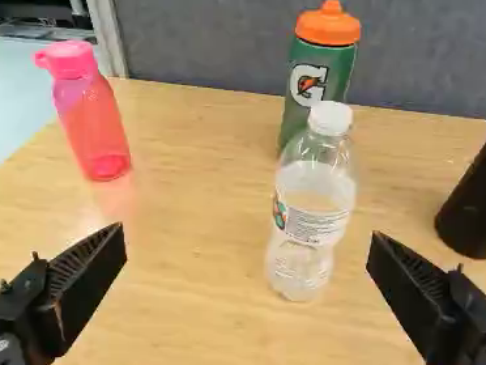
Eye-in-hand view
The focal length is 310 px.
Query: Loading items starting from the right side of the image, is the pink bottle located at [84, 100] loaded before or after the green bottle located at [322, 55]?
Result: after
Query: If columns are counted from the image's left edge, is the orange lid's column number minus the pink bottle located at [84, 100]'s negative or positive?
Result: positive
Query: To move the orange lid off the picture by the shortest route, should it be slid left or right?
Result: right
